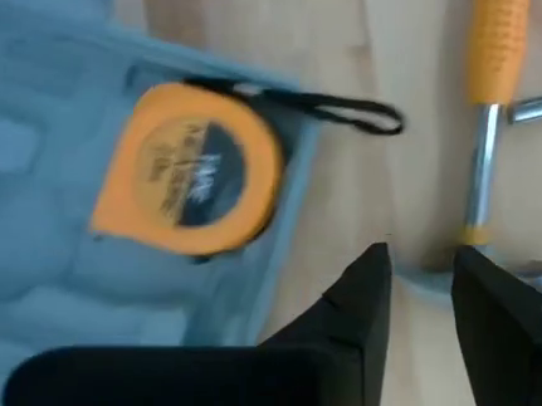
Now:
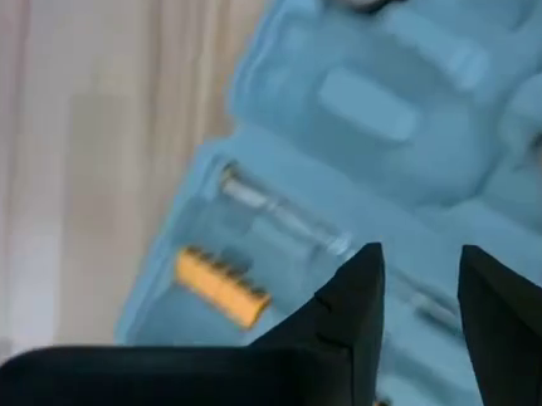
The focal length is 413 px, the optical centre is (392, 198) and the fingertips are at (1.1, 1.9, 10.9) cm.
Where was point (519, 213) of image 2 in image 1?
[93, 288]
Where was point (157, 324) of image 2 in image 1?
out of view
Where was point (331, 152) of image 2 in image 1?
out of view
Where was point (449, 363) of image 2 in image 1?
out of view
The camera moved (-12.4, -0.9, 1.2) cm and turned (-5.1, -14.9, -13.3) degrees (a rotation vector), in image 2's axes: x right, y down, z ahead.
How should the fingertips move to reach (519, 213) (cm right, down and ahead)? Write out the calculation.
Same point in image 1: (93, 288)
Lens distortion: small
With the camera's turn undone = (93, 288) rotated by (5.1, 14.9, 13.3) degrees = (228, 191)
Disparity in x = 228 - 519 = -291 px
Pixels from centre = 228 - 392 = -164 px
Depth = (focal length × move right - pixels from centre × move ahead) / disparity = (413 × (-12.4) - (-164) × 1.2) / (-291) = (-5121.2 - (-196.8)) / (-291) = -4924.4 / (-291) = 16.9 cm
Right of the camera = (x - centre x) × depth / focal length = (519 - 392) × 16.9 / 413 = 5.2 cm
Down from the camera = (y - centre y) × depth / focal length = (213 - 198) × 16.9 / 413 = 0.6 cm
Offset = (right, down, depth) - fingertips = (5.2, 0.6, 16.9) - (1.1, 1.9, 10.9) = (4.1, -1.3, 6.0) cm
Between the fingers? no
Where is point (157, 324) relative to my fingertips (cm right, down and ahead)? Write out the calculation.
Same point in image 1: out of view, so can't triangulate
Depth by eye ≈ 20.6 cm
Right of the camera = (x - centre x) × depth / focal length = (157 - 392) × 20.6 / 413 = -11.7 cm
Down from the camera = (y - centre y) × depth / focal length = (324 - 198) × 20.6 / 413 = 6.3 cm
Offset = (right, down, depth) - fingertips = (-11.7, 6.3, 20.6) - (1.1, 1.9, 10.9) = (-12.8, 4.4, 9.7) cm
Between the fingers? no
